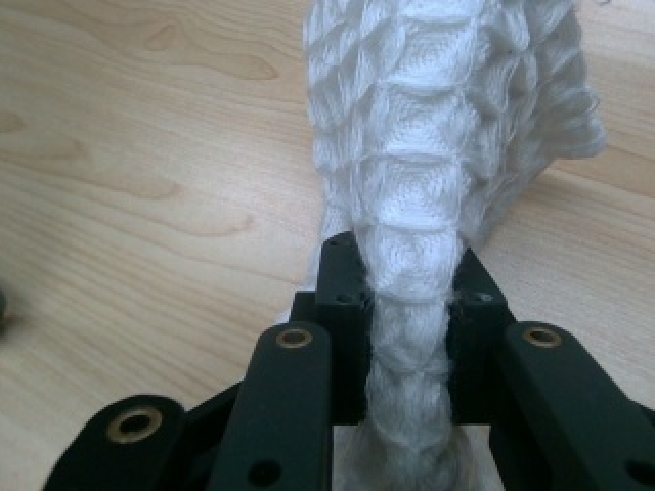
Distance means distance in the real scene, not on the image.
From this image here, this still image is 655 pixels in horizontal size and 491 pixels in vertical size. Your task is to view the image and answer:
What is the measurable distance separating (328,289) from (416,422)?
27mm

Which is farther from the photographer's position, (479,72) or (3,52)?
(3,52)

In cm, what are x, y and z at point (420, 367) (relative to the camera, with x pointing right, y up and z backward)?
(1.6, -2.1, -7.5)

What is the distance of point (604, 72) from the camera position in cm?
14.5

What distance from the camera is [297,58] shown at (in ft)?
0.571

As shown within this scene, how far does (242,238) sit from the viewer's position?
0.156 meters

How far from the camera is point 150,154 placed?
17.5 cm

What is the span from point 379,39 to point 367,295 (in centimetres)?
4.3

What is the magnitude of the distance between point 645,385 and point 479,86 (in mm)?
100

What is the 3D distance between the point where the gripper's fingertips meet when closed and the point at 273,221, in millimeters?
57

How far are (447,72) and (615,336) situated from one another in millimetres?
98

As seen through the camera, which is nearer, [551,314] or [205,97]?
[551,314]

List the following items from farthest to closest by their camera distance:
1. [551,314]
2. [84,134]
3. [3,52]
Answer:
[3,52]
[84,134]
[551,314]

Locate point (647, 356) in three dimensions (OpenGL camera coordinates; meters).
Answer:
(0.089, -0.031, -0.118)

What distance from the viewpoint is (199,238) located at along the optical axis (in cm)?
16.0

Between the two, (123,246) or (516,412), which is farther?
(123,246)

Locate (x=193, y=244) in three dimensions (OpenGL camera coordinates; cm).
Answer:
(-4.7, 0.0, -15.9)

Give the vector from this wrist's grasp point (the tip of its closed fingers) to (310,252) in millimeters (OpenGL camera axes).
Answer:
(-21, 4, -36)

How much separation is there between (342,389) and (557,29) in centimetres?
7.5

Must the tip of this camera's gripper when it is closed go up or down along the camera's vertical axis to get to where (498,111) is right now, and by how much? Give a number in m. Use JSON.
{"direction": "up", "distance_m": 0.030}

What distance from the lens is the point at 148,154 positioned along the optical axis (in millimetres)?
175

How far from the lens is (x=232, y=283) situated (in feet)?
0.498

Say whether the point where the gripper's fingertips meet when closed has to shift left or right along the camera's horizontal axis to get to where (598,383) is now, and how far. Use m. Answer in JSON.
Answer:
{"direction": "right", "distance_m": 0.020}

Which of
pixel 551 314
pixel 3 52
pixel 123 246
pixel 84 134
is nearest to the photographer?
pixel 551 314

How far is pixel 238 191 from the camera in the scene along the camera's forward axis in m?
0.162

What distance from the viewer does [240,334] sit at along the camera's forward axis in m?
0.146

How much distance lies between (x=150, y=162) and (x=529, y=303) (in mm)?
144
